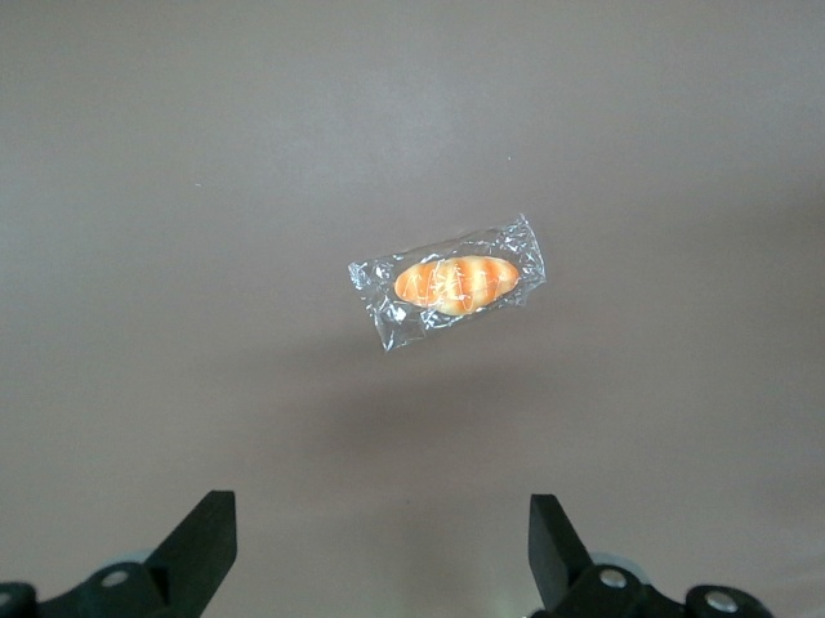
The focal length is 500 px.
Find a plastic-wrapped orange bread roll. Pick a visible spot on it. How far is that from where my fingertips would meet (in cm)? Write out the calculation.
Where the fingertips would meet: pixel (379, 476), depth ≈ 16.3 cm
Plastic-wrapped orange bread roll: pixel (456, 286), depth ≈ 54.1 cm
Ahead = object depth - fingertip depth = 54.1 - 16.3 = 37.8 cm
Right of the fingertips ≈ 5.6 cm
Down from the fingertips ≈ -8.4 cm
Straight-line distance = sqrt(ahead^2 + right^2 + down^2) = sqrt(37.8^2 + 5.6^2 + (-8.4)^2) = 39.1 cm
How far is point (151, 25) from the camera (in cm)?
50.3
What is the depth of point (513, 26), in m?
0.512
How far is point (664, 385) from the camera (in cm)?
59.3
